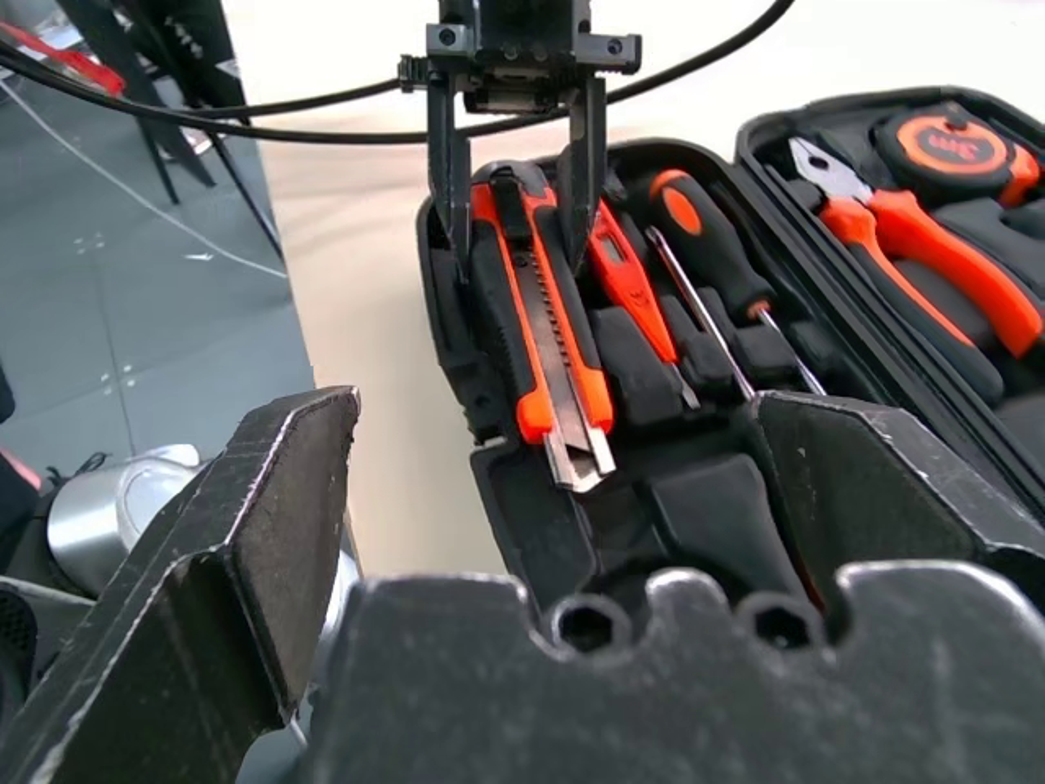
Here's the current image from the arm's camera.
> For my lab report, what is the width of the screwdriver handle seen at (x=698, y=229)?
1.0 inches
